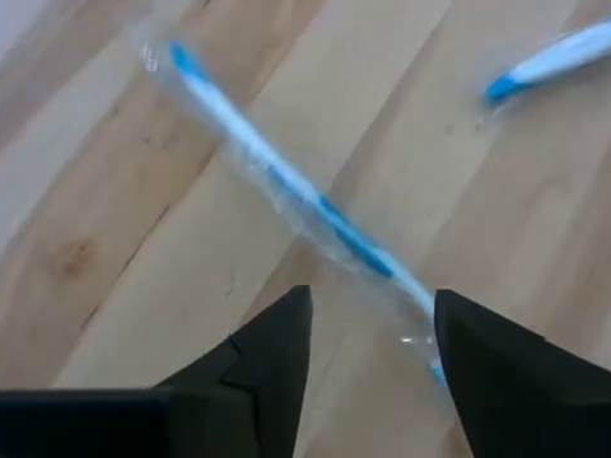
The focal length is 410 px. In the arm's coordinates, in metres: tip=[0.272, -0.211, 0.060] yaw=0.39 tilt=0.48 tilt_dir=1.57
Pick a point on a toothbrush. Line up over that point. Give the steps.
Toothbrush: at (269, 178)
Spot straight below the gripper: (336, 294)
Gap right in the image: about -0.026 m
Gap up in the image: about 0.044 m
Image right, in the arm's axes = (cos(yaw), sin(yaw)) = (cos(0.39), sin(0.39)) = (0.925, 0.380)
Image up, in the arm's axes = (-sin(yaw), cos(yaw)) = (-0.380, 0.925)
Move = gap right * image right + gap up * image up = -0.026 * (0.925, 0.380) + 0.044 * (-0.380, 0.925) = (-0.041, 0.031) m
Target = tip + move = (0.272, -0.211) + (-0.041, 0.031) = (0.231, -0.180) m
Length of the move = sqrt((-0.041)^2 + 0.031^2) = 0.051 m
Already lined up (within 0.02 m)? 0.051 >= 0.02, so no
